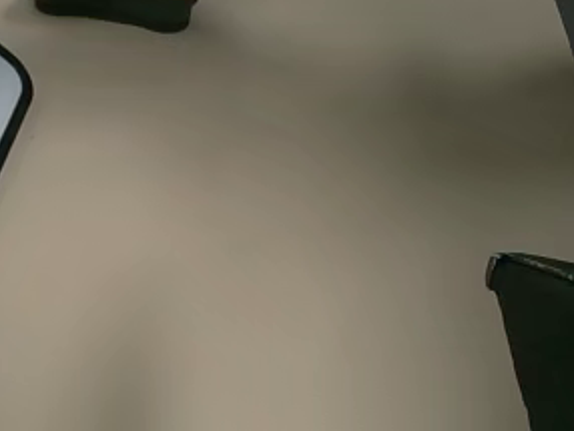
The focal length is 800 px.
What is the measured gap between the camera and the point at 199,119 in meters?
0.291

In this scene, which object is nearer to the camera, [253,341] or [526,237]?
[253,341]

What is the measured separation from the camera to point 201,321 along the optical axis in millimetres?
237

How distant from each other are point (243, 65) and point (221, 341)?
0.127 m

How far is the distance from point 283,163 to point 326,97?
0.136 ft

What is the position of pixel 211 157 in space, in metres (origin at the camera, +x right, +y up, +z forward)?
(-0.027, 0.021, 0.281)

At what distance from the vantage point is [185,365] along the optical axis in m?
0.226

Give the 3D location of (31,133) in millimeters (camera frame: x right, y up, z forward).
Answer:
(-90, 29, 270)

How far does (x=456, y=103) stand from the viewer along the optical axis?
327 mm

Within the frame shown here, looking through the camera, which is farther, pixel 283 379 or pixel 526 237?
pixel 526 237

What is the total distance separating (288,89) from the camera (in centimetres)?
31.1

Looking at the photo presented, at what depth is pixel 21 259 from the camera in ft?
0.773

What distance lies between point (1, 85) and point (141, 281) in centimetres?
8.9

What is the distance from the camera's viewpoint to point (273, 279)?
253mm

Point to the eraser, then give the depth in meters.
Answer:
[121,5], 0.312 meters

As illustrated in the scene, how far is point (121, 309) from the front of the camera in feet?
0.764

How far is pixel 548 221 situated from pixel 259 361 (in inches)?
4.94
